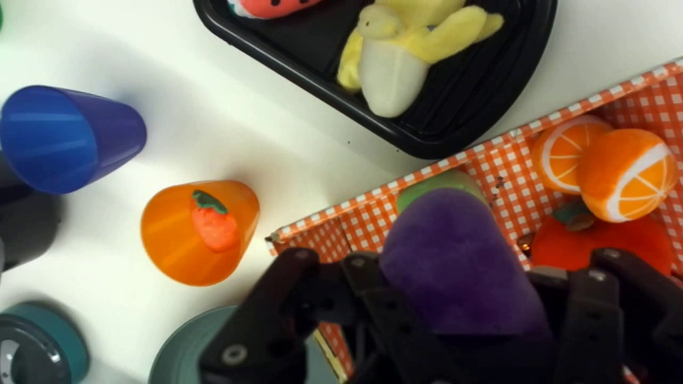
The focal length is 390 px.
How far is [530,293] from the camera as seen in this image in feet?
0.373

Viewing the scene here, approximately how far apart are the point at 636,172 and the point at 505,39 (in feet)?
0.446

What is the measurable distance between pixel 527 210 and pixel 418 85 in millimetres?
138

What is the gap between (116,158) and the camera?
31.0 centimetres

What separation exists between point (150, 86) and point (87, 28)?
7.2 centimetres

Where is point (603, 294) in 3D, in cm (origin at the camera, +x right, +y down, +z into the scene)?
(6.9, 2.7, 10.4)

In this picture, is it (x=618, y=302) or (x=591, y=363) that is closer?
(x=591, y=363)

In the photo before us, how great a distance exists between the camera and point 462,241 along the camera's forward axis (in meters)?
0.127

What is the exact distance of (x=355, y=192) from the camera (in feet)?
1.128

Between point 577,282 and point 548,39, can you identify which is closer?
point 577,282

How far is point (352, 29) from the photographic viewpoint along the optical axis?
0.311 metres

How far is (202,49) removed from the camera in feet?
1.089

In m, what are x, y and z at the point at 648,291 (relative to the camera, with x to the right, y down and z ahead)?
(0.087, 0.028, 0.112)

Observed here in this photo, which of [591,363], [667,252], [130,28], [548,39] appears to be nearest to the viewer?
[591,363]

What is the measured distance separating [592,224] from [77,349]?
0.491m

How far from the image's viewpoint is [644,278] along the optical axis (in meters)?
0.114

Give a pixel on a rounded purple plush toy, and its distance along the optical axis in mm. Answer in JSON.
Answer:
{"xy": [458, 267], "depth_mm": 118}

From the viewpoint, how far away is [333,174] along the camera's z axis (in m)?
0.342
